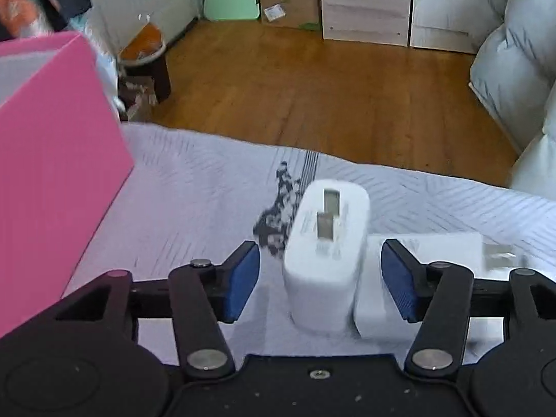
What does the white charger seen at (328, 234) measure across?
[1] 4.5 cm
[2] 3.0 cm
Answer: 2
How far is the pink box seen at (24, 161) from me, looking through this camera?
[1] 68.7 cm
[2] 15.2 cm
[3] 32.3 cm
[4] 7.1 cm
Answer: 2
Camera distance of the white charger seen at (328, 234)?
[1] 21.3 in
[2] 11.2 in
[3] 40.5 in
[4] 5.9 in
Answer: 4
